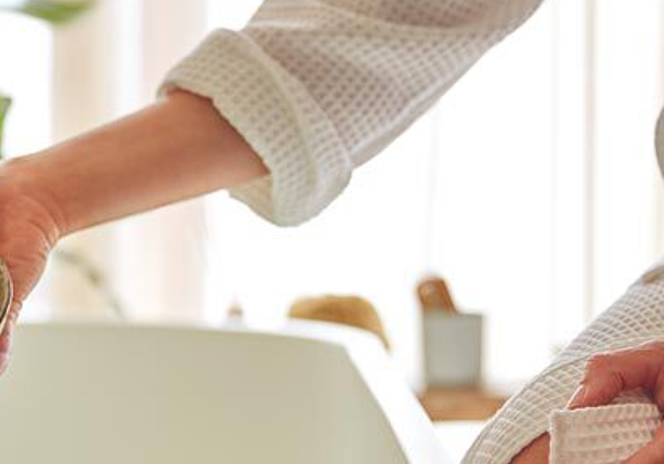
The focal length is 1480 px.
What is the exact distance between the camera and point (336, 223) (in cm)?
262

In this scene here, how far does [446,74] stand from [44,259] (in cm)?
34

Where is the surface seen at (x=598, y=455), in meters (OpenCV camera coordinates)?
(0.14, 0.12, 0.80)

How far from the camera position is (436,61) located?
3.81 ft

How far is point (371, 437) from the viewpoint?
1.00 meters

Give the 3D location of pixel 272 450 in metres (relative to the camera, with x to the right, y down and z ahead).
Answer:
(-0.05, 0.20, 1.36)

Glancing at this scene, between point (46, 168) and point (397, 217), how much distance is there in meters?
1.61

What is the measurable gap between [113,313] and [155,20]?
1.73 ft

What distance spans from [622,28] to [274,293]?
773mm

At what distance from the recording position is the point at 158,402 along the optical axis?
143 centimetres

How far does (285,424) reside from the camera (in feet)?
4.45

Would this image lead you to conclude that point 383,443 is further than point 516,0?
No

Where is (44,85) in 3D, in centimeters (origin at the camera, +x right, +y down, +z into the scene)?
(-53, -27, 272)

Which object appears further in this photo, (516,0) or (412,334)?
(412,334)

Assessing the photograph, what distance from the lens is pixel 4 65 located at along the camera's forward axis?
273 centimetres

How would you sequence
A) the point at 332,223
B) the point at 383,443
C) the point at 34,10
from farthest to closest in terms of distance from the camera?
the point at 332,223 → the point at 34,10 → the point at 383,443

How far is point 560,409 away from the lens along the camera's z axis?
0.86m

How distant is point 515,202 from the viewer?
2682 millimetres

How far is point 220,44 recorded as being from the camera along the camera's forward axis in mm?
1109

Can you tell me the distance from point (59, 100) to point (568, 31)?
2.99 feet

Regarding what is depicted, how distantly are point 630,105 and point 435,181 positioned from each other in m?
0.37

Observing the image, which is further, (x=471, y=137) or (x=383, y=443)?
(x=471, y=137)

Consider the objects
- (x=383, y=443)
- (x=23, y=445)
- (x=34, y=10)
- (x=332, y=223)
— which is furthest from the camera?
(x=332, y=223)
